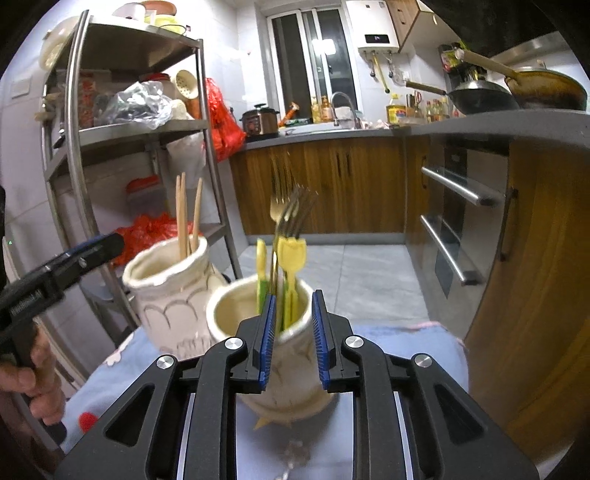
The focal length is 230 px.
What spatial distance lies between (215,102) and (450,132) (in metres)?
1.244

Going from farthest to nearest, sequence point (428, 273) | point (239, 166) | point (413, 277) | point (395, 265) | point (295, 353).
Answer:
point (239, 166)
point (395, 265)
point (413, 277)
point (428, 273)
point (295, 353)

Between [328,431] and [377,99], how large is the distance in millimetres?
2050

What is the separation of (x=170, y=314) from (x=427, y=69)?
78.17 inches

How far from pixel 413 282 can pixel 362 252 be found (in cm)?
44.8

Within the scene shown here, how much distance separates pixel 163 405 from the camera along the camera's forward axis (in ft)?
0.149

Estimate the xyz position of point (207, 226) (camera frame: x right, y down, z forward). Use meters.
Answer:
(-0.368, -0.075, 0.898)

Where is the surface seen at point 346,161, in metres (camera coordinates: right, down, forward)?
(0.319, -0.516, 1.340)

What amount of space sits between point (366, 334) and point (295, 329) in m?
0.159

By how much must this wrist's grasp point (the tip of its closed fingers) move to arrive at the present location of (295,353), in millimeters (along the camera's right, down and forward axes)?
(-1, 33, 3)

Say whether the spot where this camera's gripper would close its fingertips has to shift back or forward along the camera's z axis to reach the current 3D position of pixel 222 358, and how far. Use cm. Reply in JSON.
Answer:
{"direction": "back", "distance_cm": 6.0}

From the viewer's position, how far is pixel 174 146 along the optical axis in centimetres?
81.0

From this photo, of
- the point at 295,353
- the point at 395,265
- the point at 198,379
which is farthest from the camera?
the point at 395,265

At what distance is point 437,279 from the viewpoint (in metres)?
0.761

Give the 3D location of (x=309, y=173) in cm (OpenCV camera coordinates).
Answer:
(9.3, -45.8, 143.2)

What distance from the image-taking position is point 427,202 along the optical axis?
2.886 feet

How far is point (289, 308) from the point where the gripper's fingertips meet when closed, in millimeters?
37

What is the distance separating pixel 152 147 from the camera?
2.734ft

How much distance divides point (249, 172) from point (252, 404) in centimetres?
154.1

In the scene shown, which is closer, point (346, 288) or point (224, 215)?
point (224, 215)

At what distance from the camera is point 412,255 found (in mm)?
1243

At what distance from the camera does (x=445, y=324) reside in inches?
24.74

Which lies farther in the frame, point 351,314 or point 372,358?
point 351,314

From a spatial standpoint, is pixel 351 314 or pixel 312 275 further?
pixel 312 275

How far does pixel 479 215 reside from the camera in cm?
42.1

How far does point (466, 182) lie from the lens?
0.470 m

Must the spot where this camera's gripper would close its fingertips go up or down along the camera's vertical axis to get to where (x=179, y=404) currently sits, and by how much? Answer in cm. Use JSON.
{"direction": "down", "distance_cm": 1.8}
